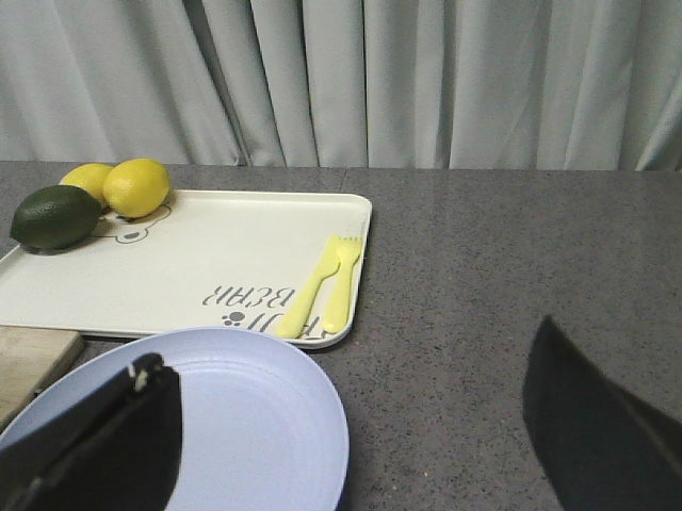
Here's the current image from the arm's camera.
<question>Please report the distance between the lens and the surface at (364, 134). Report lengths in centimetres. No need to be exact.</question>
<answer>72 cm.</answer>
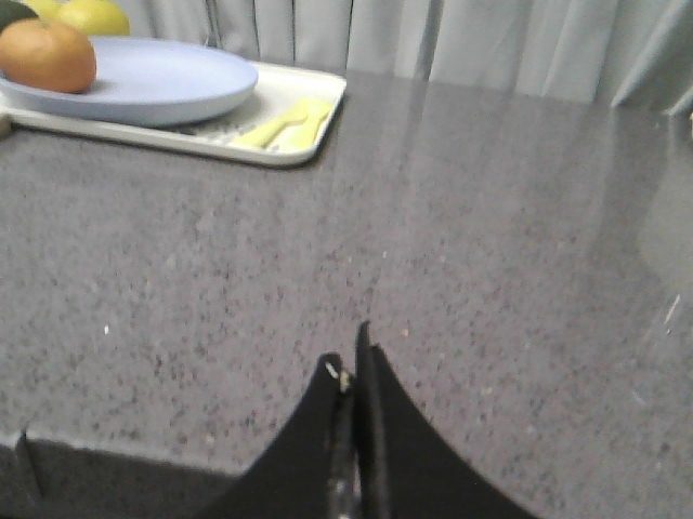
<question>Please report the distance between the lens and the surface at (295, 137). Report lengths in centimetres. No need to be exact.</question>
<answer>44 cm.</answer>
